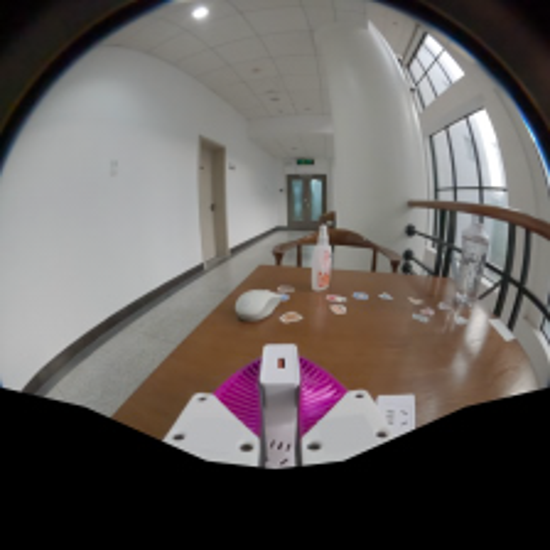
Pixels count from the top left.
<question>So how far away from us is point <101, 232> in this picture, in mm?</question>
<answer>1412 millimeters</answer>
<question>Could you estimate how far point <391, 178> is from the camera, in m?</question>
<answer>1.279 meters</answer>
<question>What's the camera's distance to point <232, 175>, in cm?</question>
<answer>391.3 centimeters</answer>
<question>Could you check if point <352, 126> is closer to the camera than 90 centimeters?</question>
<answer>No</answer>
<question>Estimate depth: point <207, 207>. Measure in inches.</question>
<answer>135.8 inches</answer>
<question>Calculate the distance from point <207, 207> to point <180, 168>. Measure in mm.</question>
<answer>1072 millimeters</answer>
